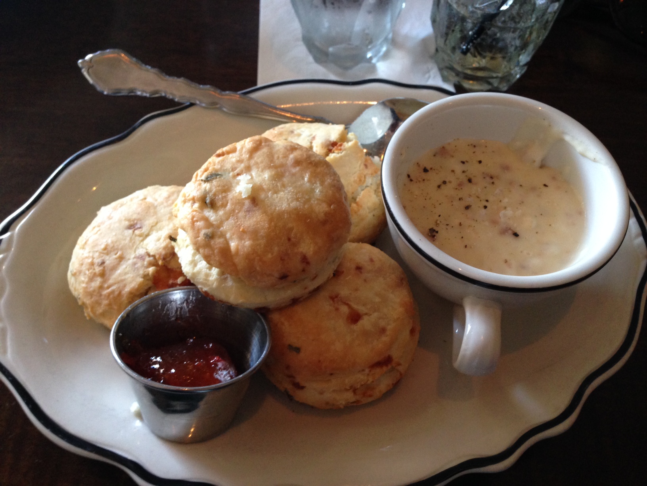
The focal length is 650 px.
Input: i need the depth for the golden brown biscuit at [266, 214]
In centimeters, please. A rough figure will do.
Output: It's 23 cm away.
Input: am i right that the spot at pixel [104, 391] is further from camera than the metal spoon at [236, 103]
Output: No.
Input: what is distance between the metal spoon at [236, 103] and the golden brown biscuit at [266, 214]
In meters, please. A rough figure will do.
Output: Around 0.13 m, point to point.
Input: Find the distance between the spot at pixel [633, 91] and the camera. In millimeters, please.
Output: 414 mm, roughly.
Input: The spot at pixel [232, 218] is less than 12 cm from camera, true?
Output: No.
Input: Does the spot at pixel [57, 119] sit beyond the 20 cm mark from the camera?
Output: Yes.
